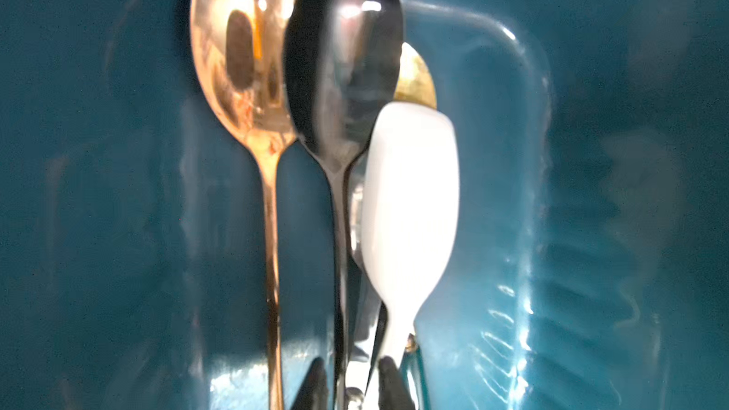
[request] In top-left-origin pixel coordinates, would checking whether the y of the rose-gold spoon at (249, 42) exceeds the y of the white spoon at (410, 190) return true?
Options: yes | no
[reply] no
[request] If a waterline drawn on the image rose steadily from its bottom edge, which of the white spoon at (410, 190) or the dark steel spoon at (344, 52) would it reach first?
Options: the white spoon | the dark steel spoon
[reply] the white spoon
